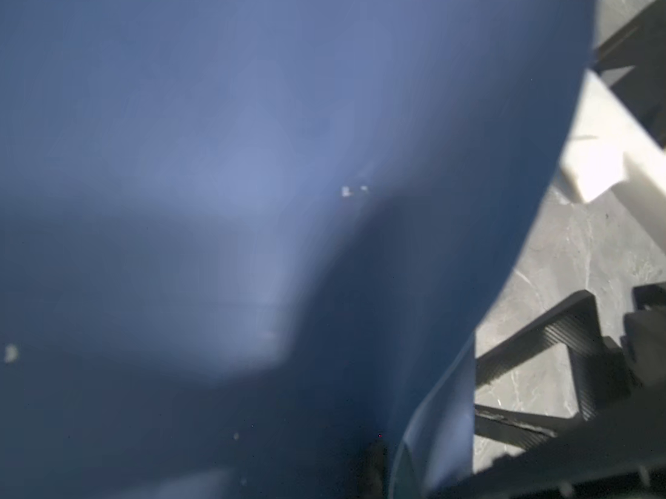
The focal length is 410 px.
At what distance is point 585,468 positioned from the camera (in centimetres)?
7.7

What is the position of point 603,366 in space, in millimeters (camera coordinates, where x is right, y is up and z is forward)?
(102, -42, 141)

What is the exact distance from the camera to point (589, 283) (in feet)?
0.998

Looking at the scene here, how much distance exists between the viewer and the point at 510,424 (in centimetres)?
15.3

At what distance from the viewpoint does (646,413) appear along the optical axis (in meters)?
0.076

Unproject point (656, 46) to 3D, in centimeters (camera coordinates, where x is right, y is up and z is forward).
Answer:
(8.1, 4.8, 8.9)

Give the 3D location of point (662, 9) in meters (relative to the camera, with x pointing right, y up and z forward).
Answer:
(0.081, 0.056, 0.087)

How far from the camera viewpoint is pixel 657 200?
0.317 ft

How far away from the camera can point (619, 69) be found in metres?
0.095

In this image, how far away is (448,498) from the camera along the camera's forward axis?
0.098 metres

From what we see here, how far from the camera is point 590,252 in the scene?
0.306m

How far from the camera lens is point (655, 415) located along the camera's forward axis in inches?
2.91
